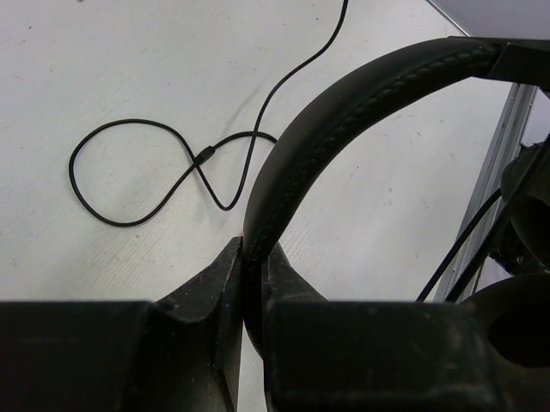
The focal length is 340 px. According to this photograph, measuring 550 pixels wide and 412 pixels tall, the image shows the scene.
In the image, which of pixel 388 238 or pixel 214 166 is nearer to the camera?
pixel 214 166

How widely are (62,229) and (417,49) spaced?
0.28 meters

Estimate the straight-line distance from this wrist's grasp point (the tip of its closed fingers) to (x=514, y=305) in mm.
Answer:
142

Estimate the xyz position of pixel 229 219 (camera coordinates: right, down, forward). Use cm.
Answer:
(-3.7, 0.9, 31.9)

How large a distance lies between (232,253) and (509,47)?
103 mm

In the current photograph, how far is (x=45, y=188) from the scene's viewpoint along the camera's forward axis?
0.892 ft

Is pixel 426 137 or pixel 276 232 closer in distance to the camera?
pixel 276 232

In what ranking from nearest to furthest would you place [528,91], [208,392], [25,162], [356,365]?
[356,365]
[208,392]
[25,162]
[528,91]

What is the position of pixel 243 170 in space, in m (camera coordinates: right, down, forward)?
(-0.025, -0.039, 0.337)

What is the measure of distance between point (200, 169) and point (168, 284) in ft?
0.36

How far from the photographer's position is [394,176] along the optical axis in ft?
1.32

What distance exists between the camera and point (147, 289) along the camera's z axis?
27.9 centimetres

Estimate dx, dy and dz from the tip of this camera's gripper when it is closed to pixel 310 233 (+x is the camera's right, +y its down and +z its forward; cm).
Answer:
(4.8, 0.7, 19.5)

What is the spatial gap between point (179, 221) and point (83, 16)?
0.720ft

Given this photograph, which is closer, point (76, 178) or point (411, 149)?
point (76, 178)

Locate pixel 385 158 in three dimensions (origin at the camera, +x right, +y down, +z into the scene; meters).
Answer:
(0.141, -0.061, 0.406)

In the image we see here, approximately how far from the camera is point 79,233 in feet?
0.89

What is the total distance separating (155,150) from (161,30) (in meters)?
0.14

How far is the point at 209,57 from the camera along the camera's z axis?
0.36 m

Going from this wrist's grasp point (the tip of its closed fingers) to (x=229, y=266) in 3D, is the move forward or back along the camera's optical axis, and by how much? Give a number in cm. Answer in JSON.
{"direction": "back", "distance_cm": 4.2}

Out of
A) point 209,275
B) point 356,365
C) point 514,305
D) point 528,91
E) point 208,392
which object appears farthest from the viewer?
point 528,91

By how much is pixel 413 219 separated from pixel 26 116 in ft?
1.32

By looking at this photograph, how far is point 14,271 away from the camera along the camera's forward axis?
0.25m

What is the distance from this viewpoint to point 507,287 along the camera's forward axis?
18.5cm

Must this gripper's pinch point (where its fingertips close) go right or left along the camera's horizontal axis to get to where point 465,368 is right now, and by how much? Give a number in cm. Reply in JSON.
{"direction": "right", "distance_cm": 2.4}

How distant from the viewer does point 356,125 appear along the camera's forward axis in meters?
0.09

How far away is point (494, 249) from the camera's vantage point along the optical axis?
16.68 inches
